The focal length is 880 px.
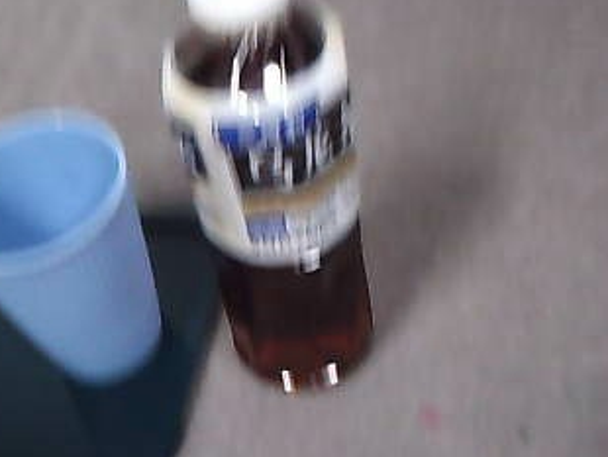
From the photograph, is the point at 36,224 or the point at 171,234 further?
the point at 171,234

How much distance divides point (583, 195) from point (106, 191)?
230 millimetres

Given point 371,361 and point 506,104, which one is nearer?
point 371,361

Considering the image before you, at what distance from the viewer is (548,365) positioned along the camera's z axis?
393 millimetres

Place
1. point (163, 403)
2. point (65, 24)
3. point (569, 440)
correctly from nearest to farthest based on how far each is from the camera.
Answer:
point (569, 440) → point (163, 403) → point (65, 24)

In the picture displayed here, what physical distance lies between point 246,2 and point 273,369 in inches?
7.17

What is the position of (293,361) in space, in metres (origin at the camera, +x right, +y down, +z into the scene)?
(-0.004, 0.059, 0.388)

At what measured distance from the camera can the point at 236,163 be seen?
0.29 metres

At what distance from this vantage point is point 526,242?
0.44m

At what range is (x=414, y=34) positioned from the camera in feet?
1.77

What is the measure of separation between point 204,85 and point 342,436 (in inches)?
6.88

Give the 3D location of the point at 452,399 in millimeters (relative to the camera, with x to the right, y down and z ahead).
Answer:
(64, 74, 388)

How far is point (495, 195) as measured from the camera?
457 mm

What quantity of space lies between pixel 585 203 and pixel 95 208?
234 millimetres

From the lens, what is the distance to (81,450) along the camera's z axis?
15.06 inches

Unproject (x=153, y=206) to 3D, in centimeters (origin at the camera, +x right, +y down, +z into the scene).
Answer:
(-8.2, -1.2, 47.9)

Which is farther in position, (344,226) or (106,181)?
(106,181)

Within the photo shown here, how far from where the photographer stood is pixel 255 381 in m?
0.40

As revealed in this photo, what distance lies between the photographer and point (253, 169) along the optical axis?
29.3 cm

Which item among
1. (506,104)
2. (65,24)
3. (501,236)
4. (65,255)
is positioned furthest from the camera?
(65,24)

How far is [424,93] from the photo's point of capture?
50.7 centimetres

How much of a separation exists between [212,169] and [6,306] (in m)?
0.12

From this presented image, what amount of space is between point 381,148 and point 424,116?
0.03 m
